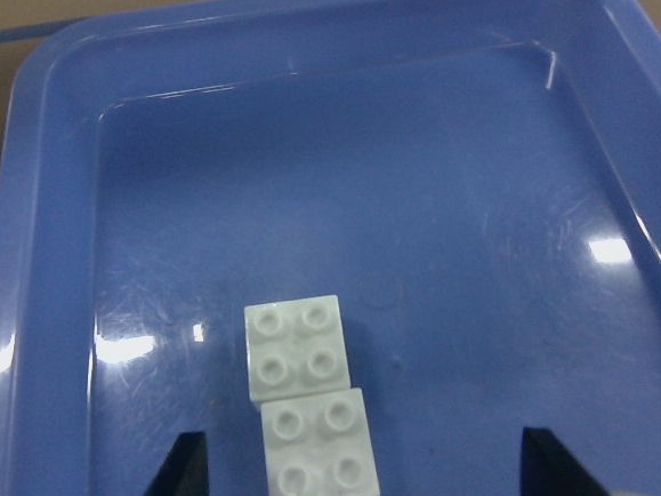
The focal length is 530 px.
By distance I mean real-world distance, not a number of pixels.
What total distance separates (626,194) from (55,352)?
22.6 cm

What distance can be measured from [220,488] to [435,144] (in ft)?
0.528

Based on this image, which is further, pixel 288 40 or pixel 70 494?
pixel 288 40

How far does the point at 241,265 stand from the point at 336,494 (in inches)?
3.65

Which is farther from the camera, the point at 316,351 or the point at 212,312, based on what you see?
the point at 212,312

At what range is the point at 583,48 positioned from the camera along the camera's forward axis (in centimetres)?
24.3

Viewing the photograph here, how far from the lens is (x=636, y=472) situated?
0.172 metres

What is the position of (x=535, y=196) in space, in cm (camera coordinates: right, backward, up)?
(8.5, -22.1, 2.1)

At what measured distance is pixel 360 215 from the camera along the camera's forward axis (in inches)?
8.60

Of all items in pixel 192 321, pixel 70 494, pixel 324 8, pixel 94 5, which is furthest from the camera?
pixel 94 5

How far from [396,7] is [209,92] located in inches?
3.69

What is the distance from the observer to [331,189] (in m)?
0.225

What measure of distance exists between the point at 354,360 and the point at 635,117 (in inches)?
5.97

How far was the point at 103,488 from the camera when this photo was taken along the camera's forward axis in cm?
17.3

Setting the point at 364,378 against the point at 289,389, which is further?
the point at 364,378

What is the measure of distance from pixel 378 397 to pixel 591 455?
7.2cm

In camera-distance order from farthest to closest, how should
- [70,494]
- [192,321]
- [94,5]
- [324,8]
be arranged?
[94,5] → [324,8] → [192,321] → [70,494]

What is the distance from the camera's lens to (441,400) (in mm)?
184

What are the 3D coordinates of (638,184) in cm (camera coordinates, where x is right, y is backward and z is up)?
(12.5, -21.6, 2.6)

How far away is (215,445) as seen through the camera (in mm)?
179

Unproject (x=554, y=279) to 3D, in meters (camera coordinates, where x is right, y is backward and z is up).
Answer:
(0.085, -0.204, -0.012)

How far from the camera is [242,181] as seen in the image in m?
0.227

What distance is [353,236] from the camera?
0.214 m
